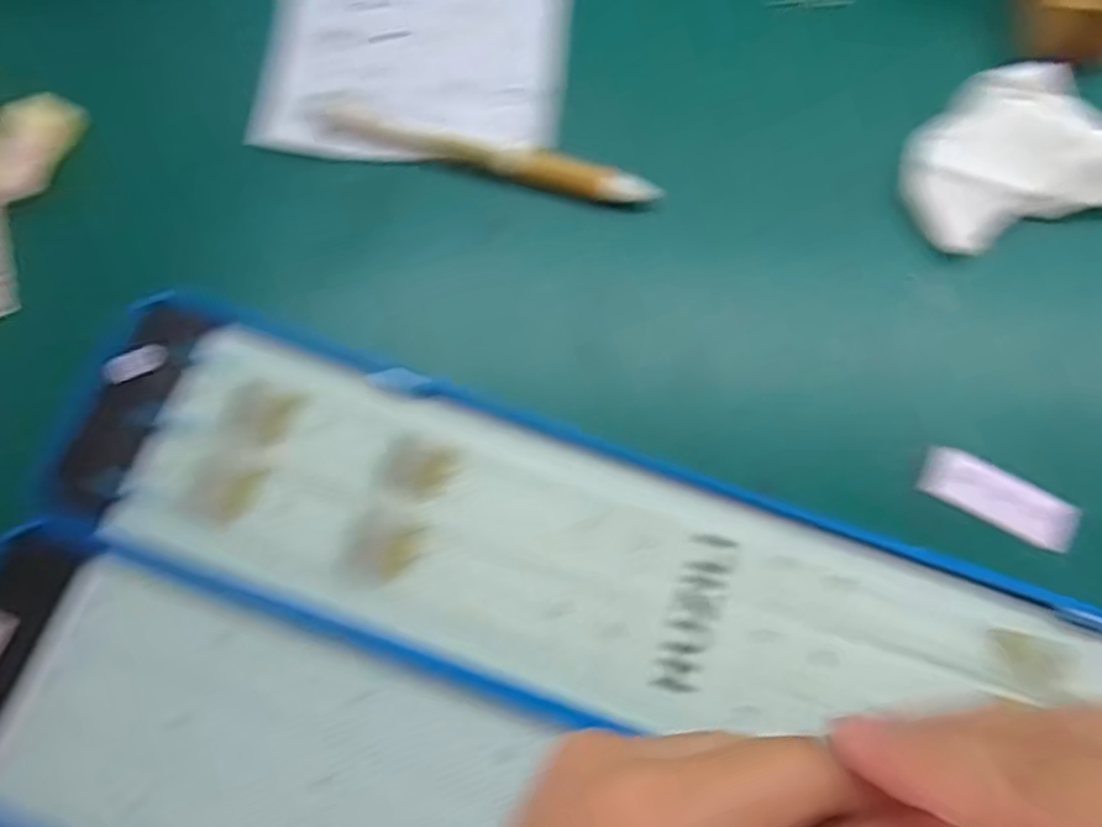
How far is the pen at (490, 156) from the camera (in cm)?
31.3
